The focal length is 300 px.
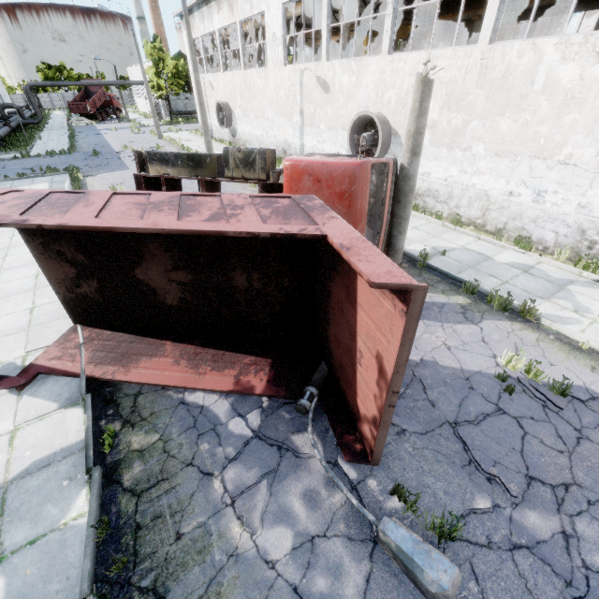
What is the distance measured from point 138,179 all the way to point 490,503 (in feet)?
39.0

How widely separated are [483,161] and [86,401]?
42.2 feet

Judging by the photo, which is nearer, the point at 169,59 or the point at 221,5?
the point at 221,5

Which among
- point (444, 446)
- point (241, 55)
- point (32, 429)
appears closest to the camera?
point (444, 446)

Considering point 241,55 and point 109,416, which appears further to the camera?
point 241,55

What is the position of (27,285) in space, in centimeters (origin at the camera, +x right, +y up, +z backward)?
(-774, 39, -852)

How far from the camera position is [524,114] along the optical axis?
8.84m

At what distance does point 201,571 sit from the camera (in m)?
3.44

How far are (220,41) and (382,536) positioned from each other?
3096cm

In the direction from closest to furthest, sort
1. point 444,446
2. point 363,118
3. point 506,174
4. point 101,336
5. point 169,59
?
1. point 444,446
2. point 101,336
3. point 506,174
4. point 363,118
5. point 169,59

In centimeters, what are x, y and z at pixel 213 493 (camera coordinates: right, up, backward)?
(-117, -266, -410)

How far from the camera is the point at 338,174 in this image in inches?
239

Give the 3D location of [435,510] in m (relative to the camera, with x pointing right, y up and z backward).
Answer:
(1.74, -2.70, -3.83)

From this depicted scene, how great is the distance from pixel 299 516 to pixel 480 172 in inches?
455

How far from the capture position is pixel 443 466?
431cm

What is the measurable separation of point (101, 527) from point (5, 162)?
31318 mm

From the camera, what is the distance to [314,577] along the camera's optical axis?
3.38 meters

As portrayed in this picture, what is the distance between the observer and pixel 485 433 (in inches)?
185

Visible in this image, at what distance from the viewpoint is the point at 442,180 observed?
11641mm

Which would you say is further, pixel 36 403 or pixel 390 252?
pixel 390 252

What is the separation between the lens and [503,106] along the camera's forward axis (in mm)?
9219

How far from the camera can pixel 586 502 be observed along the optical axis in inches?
155

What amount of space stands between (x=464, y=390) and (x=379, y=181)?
4.75m
